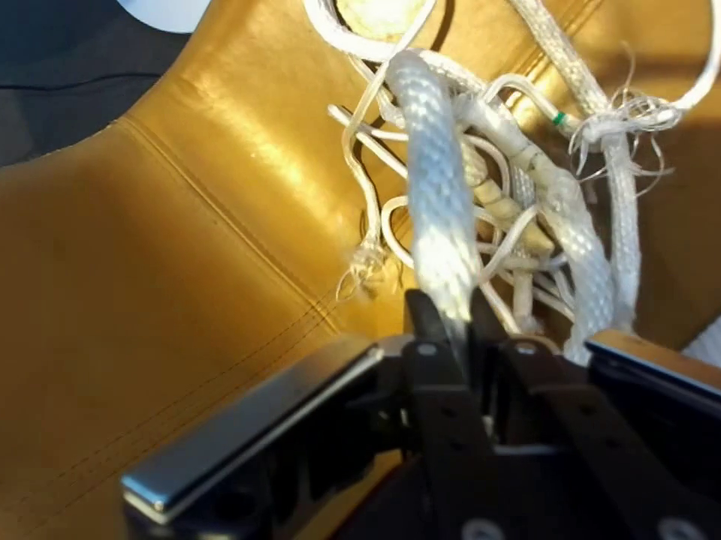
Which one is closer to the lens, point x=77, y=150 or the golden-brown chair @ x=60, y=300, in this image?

the golden-brown chair @ x=60, y=300

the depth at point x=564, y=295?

approx. 33.8 centimeters

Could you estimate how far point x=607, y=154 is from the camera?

approx. 31.1 centimeters

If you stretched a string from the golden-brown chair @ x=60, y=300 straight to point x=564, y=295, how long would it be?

approx. 29.1 centimeters

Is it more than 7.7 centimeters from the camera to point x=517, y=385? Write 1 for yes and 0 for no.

1

